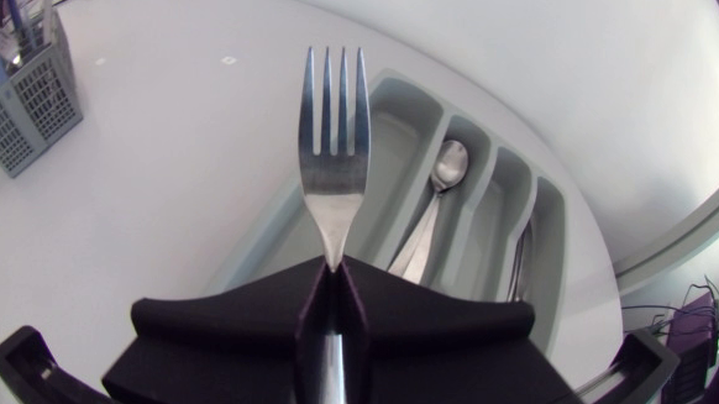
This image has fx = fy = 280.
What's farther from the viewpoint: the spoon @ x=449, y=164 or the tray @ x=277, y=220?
the spoon

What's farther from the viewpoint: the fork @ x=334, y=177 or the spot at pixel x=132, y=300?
the spot at pixel x=132, y=300

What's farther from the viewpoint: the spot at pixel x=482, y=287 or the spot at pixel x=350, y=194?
the spot at pixel x=482, y=287

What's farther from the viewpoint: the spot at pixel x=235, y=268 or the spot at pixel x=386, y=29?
the spot at pixel x=386, y=29

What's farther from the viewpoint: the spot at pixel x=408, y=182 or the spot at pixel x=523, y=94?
the spot at pixel x=523, y=94

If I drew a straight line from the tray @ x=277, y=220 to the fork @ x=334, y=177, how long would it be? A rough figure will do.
about 11 cm

